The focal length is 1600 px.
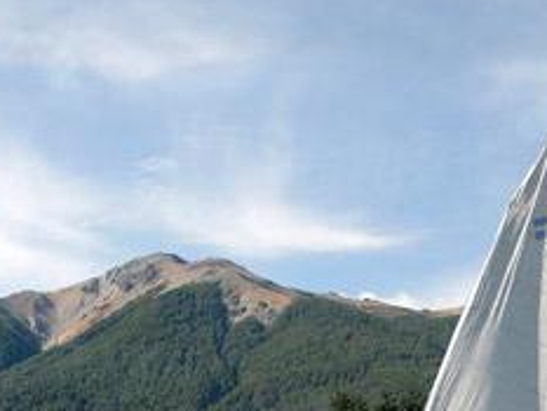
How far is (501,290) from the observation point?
3941 cm

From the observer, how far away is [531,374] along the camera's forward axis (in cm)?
3883

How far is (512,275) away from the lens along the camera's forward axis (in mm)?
39498

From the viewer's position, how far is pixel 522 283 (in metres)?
39.4

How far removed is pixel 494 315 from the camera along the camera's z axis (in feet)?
129
